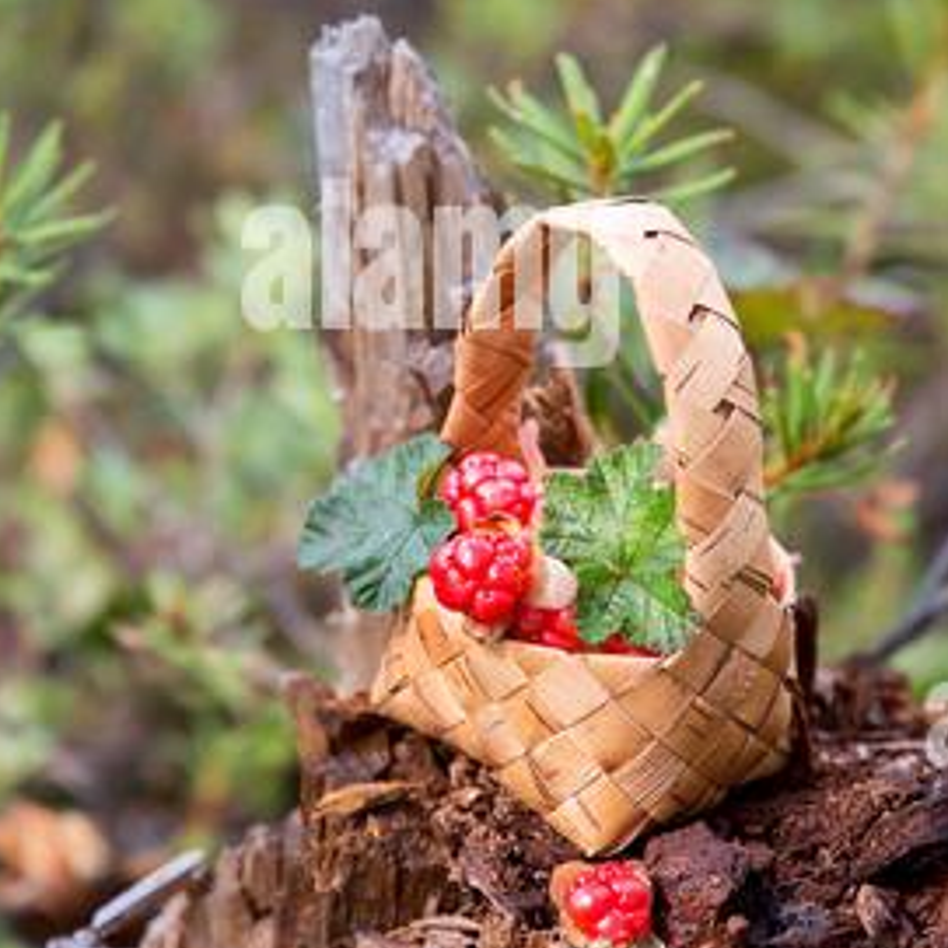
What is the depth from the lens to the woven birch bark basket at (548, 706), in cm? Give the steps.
Edges: (692, 235), (544, 823)
Real span across the view ≈ 11.2 cm
Span in pixels = √((692 - 544)² + (823 - 235)²) = 606 px
Focal length ≈ 4760 px
Distance from the camera = focal length × real span / span in pixels = 4760 × 11.2 / 606 = 88.0 cm
